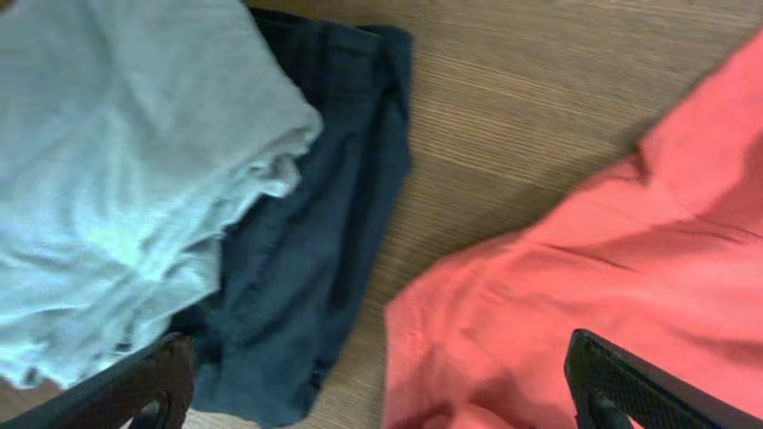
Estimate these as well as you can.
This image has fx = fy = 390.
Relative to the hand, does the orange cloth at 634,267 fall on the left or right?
Right
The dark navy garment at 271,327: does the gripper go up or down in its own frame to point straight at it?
Down
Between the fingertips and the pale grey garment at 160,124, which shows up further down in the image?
The fingertips
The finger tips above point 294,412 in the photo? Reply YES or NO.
YES
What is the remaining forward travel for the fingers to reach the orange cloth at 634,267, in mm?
109 mm
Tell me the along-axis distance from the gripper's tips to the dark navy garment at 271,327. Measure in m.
0.088 m
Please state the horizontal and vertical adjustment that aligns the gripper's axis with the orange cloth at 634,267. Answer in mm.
Right by 141 mm, down by 48 mm
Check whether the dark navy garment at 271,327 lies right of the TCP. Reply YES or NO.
NO
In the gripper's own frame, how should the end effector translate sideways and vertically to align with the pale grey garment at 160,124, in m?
Left by 0.102 m, up by 0.032 m
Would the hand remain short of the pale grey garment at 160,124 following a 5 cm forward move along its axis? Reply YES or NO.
YES
